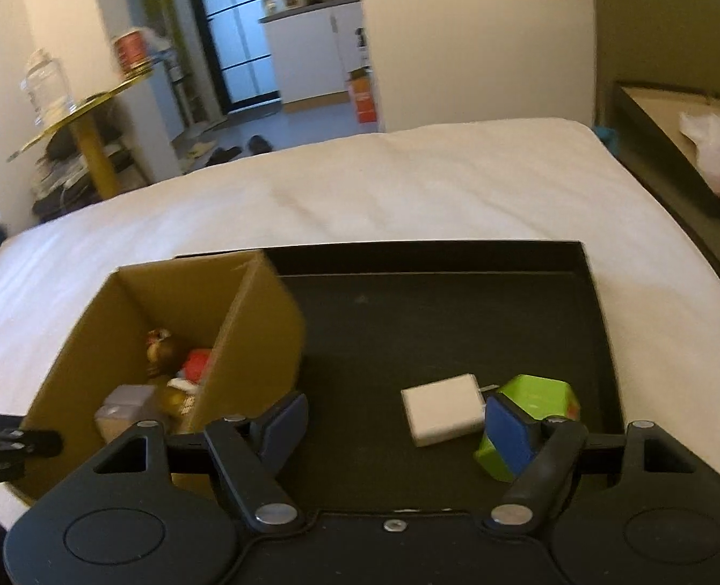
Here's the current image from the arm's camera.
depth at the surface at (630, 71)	53.0 cm
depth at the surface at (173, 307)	29.5 cm
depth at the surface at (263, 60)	273.1 cm
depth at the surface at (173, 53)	249.4 cm
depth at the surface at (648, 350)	23.7 cm
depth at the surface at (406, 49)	130.7 cm
